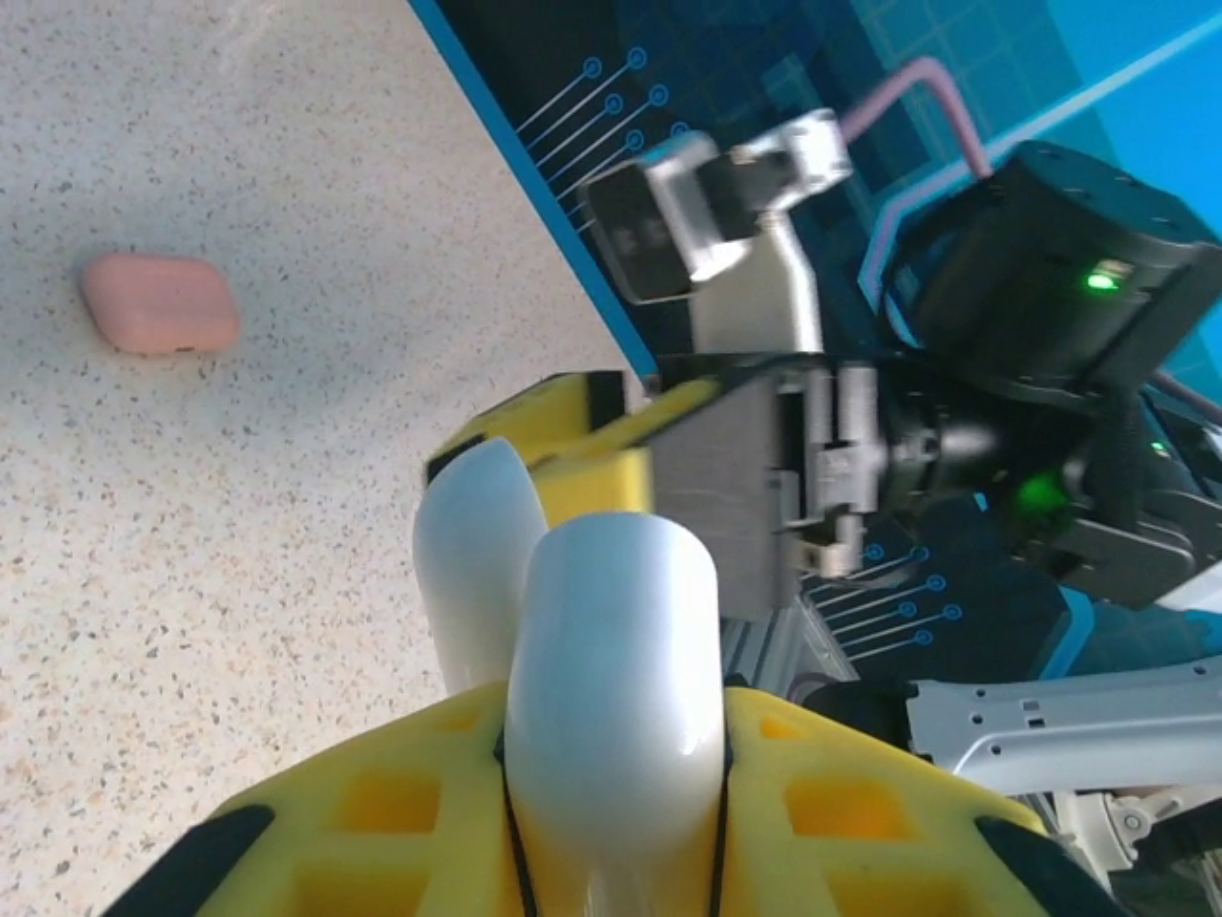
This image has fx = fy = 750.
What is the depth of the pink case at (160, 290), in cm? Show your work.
Actual size ≈ 4.4 cm
Edge pixels: (160, 255), (160, 354)
Apparent size = 354 - 255 = 99 px
Distance from the camera = focal length × actual size / apparent size = 750 × 4.4 / 99 = 33.3 cm
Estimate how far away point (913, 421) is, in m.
0.236
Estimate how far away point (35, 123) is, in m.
0.323
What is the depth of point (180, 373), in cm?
33.0
